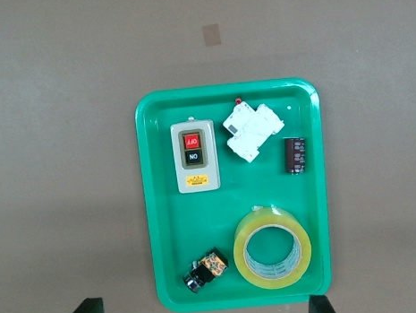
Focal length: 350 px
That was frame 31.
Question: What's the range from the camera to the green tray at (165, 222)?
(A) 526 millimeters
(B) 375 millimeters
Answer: A

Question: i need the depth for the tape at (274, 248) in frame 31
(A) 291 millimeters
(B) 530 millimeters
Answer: B

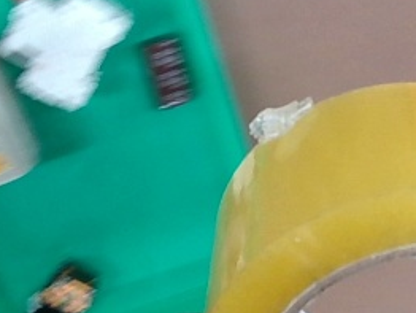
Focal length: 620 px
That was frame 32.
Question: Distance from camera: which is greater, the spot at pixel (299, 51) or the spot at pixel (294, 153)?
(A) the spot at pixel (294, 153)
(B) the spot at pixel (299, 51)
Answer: B

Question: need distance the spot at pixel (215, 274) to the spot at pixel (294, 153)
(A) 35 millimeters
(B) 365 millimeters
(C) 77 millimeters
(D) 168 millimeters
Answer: A

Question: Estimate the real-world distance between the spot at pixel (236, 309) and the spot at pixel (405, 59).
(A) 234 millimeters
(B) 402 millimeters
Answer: B

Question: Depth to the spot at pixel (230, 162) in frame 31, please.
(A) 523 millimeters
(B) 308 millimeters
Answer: A

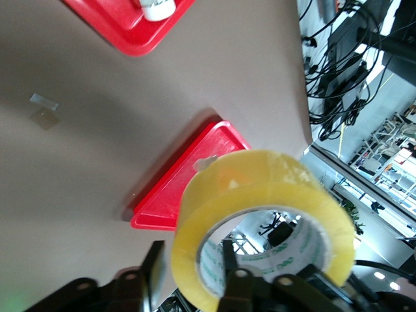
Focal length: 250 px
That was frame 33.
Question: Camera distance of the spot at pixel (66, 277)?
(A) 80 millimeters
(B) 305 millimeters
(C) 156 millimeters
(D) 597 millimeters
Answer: D

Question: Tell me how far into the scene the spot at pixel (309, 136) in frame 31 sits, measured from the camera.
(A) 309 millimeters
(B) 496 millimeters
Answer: B

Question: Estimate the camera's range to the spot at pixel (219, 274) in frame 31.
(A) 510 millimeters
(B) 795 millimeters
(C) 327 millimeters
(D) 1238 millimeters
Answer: A

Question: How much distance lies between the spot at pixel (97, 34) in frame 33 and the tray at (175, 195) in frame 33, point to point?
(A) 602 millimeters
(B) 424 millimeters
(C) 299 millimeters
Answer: B

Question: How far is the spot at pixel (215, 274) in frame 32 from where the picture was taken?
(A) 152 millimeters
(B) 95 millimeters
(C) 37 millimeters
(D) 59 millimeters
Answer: A

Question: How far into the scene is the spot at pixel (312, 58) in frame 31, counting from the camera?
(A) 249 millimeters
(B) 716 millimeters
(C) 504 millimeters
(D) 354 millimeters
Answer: C

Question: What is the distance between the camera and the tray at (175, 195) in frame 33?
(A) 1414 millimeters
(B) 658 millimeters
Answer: B

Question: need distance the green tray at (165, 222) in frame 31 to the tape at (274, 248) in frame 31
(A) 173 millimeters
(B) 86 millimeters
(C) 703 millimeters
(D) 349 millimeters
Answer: A

